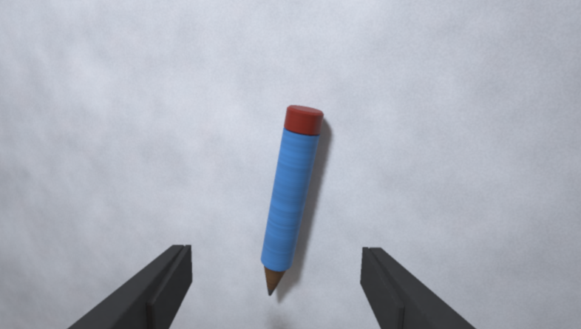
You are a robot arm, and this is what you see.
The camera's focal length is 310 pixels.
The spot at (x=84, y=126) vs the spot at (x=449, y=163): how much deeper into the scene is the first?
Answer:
54 mm
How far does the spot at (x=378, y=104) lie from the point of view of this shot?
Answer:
140 mm
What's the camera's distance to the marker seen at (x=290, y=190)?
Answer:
145 mm
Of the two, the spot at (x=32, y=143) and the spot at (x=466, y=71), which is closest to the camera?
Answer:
the spot at (x=466, y=71)
